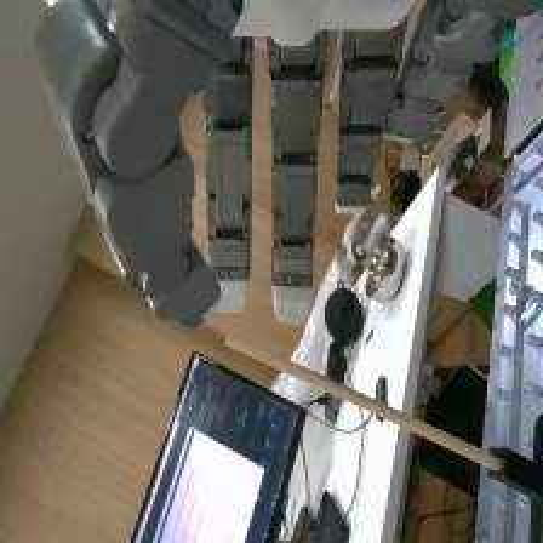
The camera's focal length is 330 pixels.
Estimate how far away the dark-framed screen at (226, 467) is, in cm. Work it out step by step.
True span ≈ 32.3 cm
Edges: (163, 447), (287, 488)
Span in the image = √((287 − 163)² + (488 − 447)²) = 131 px
Depth = focal length × true span ÷ span in the image = 330 × 32.3 ÷ 131 = 81.4 cm
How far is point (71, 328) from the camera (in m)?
2.551
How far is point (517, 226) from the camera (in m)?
0.272
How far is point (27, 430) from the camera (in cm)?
233.1
